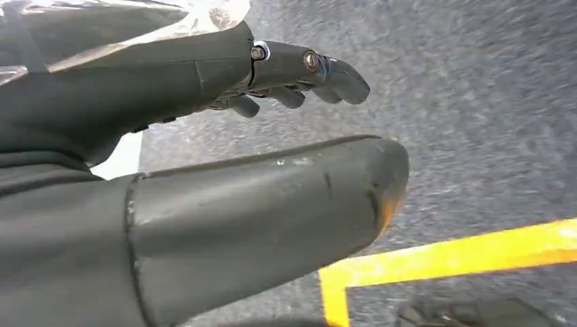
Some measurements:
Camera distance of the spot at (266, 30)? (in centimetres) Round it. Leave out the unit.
109
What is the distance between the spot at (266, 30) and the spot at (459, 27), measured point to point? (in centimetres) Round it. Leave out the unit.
68
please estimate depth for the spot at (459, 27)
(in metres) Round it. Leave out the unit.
0.63
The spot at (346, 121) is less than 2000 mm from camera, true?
yes
